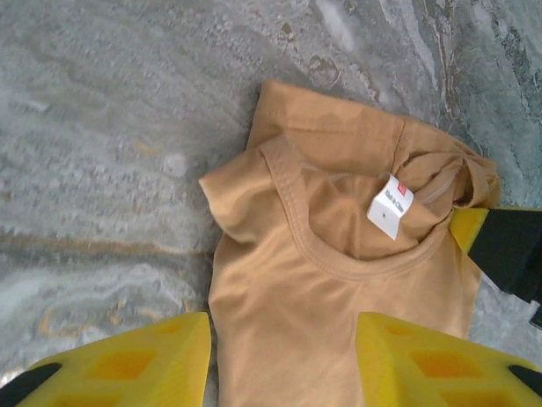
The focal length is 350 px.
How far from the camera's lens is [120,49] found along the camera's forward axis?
128 mm

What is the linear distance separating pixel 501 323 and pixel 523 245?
22.4 centimetres

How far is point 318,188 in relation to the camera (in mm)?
185

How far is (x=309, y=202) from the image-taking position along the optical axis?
18.3cm

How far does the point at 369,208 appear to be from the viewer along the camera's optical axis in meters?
0.197

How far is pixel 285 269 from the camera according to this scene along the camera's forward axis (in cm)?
17.6

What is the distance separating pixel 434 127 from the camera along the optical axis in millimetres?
245

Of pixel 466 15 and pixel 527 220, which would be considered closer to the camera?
pixel 527 220

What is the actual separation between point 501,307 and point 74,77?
0.434 meters

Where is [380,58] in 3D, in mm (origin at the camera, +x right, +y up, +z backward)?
(65, 86, -203)

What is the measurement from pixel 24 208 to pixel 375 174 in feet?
0.578

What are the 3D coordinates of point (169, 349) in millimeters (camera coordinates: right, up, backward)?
(-21, -29, -70)

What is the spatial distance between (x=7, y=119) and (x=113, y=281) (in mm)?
69

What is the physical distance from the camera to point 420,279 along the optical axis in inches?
9.36

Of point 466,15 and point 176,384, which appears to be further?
point 466,15

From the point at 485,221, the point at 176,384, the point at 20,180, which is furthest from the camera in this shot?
the point at 485,221

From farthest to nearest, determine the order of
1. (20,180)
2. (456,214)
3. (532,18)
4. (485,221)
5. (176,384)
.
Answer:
(532,18), (456,214), (485,221), (20,180), (176,384)

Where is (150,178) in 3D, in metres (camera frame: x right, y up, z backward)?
(-0.050, 0.010, -0.142)

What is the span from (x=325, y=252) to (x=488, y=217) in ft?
0.419

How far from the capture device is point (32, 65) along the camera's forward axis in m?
0.115

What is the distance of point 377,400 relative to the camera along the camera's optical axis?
7.4 cm

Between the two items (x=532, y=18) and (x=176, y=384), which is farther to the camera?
(x=532, y=18)

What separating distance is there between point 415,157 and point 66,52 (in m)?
0.200
